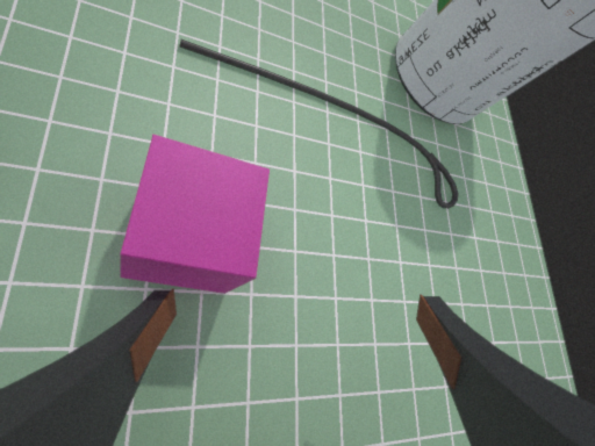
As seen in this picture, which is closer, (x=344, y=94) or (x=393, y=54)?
(x=344, y=94)

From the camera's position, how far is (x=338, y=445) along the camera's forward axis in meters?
0.14

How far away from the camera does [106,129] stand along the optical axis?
0.468 feet

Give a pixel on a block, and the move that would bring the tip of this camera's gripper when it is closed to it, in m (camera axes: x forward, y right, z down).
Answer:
(195, 218), offset (-0.007, -0.030, -0.027)

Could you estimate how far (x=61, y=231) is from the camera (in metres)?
0.13

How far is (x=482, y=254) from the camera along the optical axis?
218 millimetres

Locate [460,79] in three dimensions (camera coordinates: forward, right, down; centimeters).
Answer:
(20.3, 9.3, -8.2)

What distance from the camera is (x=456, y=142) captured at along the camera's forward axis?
0.787 ft

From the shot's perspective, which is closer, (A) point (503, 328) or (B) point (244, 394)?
(B) point (244, 394)

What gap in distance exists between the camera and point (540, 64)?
0.613 ft

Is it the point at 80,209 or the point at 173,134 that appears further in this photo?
the point at 173,134

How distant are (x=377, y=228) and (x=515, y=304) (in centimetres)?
10.6

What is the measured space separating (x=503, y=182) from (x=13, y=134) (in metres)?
0.28

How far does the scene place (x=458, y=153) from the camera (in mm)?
237

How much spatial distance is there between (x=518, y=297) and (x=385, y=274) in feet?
0.34

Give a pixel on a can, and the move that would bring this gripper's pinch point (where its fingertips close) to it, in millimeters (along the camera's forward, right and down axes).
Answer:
[486, 50], offset (71, 99, -116)

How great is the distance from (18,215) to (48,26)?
0.08 metres

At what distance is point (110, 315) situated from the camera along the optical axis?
125 millimetres

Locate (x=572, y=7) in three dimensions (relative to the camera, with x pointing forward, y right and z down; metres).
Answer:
(0.157, 0.121, -0.095)
